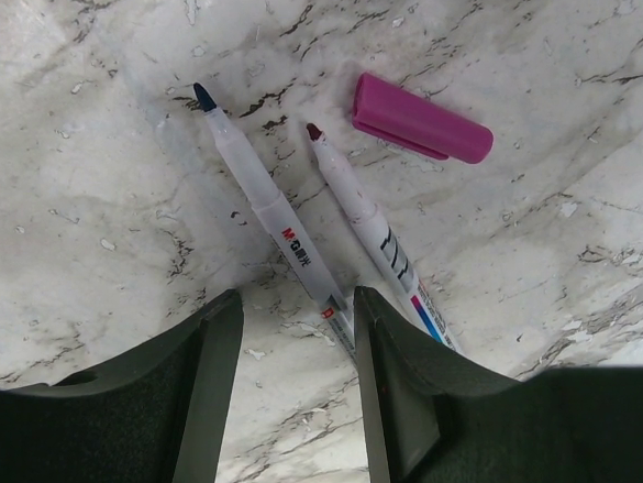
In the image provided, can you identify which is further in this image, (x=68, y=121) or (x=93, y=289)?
(x=93, y=289)

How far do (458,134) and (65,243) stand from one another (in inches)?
4.64

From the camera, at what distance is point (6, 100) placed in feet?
0.335

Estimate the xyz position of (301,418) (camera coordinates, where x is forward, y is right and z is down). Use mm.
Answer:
(200, -9, 82)

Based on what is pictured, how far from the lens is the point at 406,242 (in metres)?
0.147

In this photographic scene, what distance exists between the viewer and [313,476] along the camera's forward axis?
0.769 feet

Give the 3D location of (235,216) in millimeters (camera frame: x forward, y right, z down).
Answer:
(131, -26, -8)

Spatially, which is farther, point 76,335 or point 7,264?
point 76,335

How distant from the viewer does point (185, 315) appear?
15.1 centimetres

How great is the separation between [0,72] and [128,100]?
0.091 feet

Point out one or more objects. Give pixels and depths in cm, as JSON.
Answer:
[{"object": "purple cap", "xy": [423, 131], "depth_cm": 11.4}]

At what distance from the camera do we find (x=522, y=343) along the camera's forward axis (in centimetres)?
19.2

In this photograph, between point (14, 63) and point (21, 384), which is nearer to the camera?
point (14, 63)

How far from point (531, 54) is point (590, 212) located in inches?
2.63

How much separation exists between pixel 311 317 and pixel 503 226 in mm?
76

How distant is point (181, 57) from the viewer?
0.103m

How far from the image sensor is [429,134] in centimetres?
11.5

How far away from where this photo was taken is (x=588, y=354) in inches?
8.08
